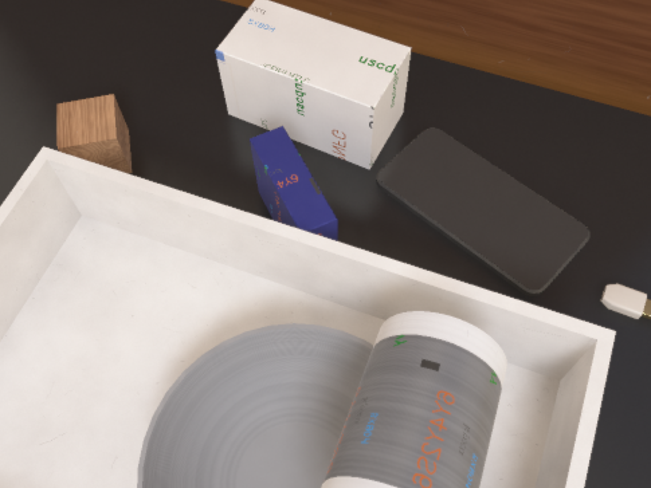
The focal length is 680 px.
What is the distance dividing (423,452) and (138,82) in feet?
1.382

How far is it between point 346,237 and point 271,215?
5.9cm

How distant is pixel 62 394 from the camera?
446 millimetres

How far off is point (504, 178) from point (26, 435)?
0.382 metres

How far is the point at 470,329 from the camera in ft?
1.129

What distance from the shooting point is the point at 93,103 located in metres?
0.517

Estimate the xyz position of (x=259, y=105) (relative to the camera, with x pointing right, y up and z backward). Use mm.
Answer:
(-52, 109, -534)

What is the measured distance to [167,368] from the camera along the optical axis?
454mm

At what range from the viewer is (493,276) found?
48.8cm

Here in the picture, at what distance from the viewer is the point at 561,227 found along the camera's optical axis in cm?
49.8

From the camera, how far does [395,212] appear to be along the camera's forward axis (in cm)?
51.6

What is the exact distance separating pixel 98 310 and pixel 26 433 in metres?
0.094

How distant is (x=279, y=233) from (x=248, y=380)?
95 millimetres

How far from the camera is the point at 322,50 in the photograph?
50.0 cm

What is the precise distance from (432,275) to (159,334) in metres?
0.194

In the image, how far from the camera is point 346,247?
416 mm

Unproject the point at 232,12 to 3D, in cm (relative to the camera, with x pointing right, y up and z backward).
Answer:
(-8.5, 21.3, -62.6)

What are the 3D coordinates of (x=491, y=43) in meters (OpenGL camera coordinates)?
(0.143, 0.172, -0.596)
